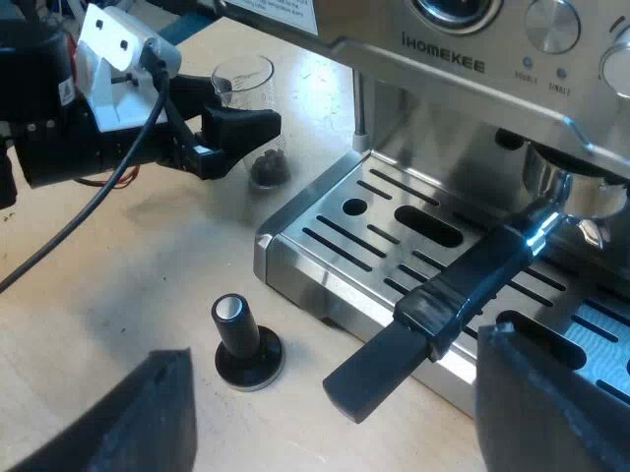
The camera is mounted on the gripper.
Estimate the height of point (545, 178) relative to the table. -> 0.170 m
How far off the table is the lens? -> 0.385 m
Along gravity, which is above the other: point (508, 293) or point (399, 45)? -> point (399, 45)
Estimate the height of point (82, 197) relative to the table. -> 0.000 m
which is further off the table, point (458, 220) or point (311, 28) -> point (311, 28)
